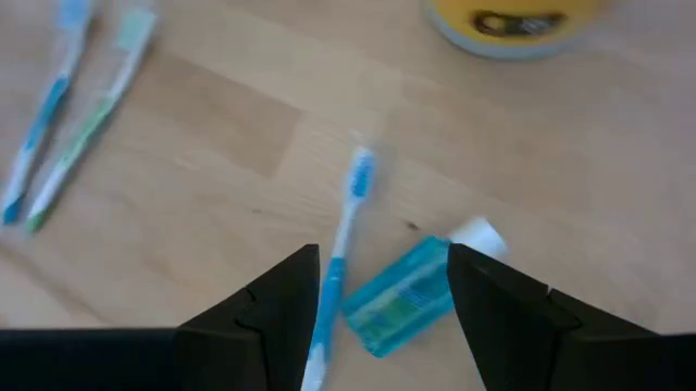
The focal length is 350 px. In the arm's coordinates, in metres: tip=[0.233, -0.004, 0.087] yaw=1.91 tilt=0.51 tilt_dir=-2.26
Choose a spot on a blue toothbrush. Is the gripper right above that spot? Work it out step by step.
Blue toothbrush: at (343, 244)
Where the gripper would land: (414, 241)
Gap right in the image ≈ -0.042 m
Gap up in the image ≈ -0.002 m
Image right, in the arm's axes = (cos(yaw), sin(yaw)) = (cos(1.91), sin(1.91)) = (-0.333, 0.943)
Image up, in the arm's axes = (-sin(yaw), cos(yaw)) = (-0.943, -0.333)
Move = gap right * image right + gap up * image up = -0.042 * (-0.333, 0.943) + (-0.002) * (-0.943, -0.333) = (0.016, -0.039) m
Goal = tip + move = (0.233, -0.004) + (0.016, -0.039) = (0.249, -0.043) m
Distance to move = sqrt(0.016^2 + (-0.039)^2) = 0.042 m
Lined up (within 0.02 m)? 0.042 >= 0.02, so no
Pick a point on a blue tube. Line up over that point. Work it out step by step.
Blue tube: at (408, 295)
Where the gripper would land: (414, 241)
Gap right in the image ≈ -0.003 m
Gap up in the image ≈ -0.029 m
Image right, in the arm's axes = (cos(yaw), sin(yaw)) = (cos(1.91), sin(1.91)) = (-0.333, 0.943)
Image up, in the arm's axes = (-sin(yaw), cos(yaw)) = (-0.943, -0.333)
Move = gap right * image right + gap up * image up = -0.003 * (-0.333, 0.943) + (-0.029) * (-0.943, -0.333) = (0.028, 0.007) m
Goal = tip + move = (0.233, -0.004) + (0.028, 0.007) = (0.261, 0.003) m
Distance to move = sqrt(0.028^2 + 0.007^2) = 0.029 m
Lined up before the move (within 0.02 m)? 0.029 >= 0.02, so no
